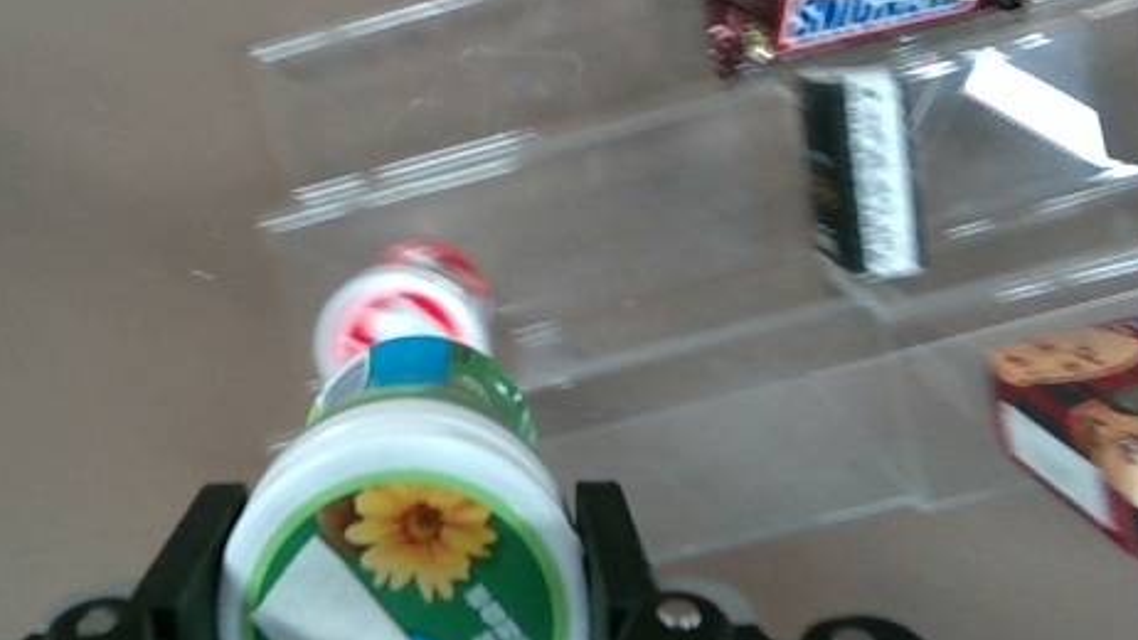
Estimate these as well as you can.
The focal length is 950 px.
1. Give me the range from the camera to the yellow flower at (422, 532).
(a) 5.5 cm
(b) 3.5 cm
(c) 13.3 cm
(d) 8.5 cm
c
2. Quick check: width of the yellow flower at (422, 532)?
1.7 cm
